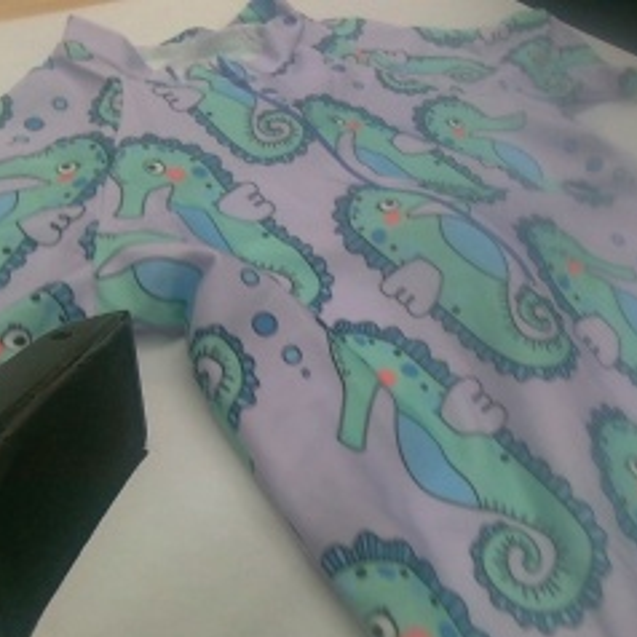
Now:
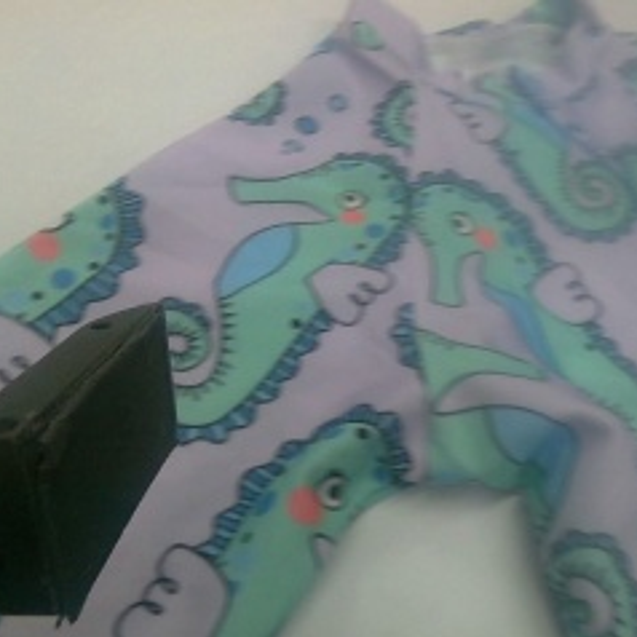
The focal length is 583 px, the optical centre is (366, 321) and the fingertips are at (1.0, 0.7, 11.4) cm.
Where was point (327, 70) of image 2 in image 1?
[48, 81]
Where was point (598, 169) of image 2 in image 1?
[279, 115]
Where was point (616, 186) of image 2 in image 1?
[294, 123]
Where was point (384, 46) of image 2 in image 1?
[93, 56]
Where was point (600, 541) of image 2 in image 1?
[214, 330]
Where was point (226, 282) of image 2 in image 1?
out of view
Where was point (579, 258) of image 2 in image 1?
[259, 176]
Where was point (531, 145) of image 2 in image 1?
[224, 107]
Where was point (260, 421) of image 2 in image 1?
out of view
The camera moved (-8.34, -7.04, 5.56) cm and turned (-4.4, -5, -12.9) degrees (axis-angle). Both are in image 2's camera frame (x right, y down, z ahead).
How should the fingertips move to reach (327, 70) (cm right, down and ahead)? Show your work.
Same point in image 1: (48, 81)
Lens distortion: small
With the camera's turn undone = (48, 81) rotated by (4.4, 5, 12.9) degrees = (165, -23)
Parallax in x = 165 − 327 = -162 px
Pixels from centre = 165 − 366 = -201 px
Depth = (focal length × move right − pixels from centre × move ahead) ÷ parallax = (583 × (-8.34) − (-201) × 5.56) ÷ (-162) = (-4862.22 − (-1117.56)) ÷ (-162) = -3744.66 ÷ (-162) = 23.1 cm
Right of the camera = (x − centre x) × depth ÷ focal length = (327 − 366) × 23.1 ÷ 583 = -1.5 cm
Down from the camera = (y − centre y) × depth ÷ focal length = (70 − 321) × 23.1 ÷ 583 = -9.9 cm
Offset = (right, down, depth) − fingertips = (-1.5, -9.9, 23.1) − (1.0, 0.7, 11.4) = (-2.5, -10.6, 11.7) cm
Would the fingertips close on that exact spot? no
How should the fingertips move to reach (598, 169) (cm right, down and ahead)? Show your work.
Same point in image 1: (279, 115)
Lens distortion: small
With the camera's turn undone = (279, 115) rotated by (4.4, 5, 12.9) degrees = (382, 56)
Parallax in x = 382 − 598 = -216 px
Pixels from centre = 382 − 366 = 16 px
Depth = (focal length × move right − pixels from centre × move ahead) ÷ parallax = (583 × (-8.34) − 16 × 5.56) ÷ (-216) = (-4862.22 − 88.96) ÷ (-216) = -4951.18 ÷ (-216) = 22.9 cm
Right of the camera = (x − centre x) × depth ÷ focal length = (598 − 366) × 22.9 ÷ 583 = 9.1 cm
Down from the camera = (y − centre y) × depth ÷ focal length = (169 − 321) × 22.9 ÷ 583 = -6.0 cm
Offset = (right, down, depth) − fingertips = (9.1, -6.0, 22.9) − (1.0, 0.7, 11.4) = (8.1, -6.7, 11.5) cm
Would the fingertips close on that exact spot? no
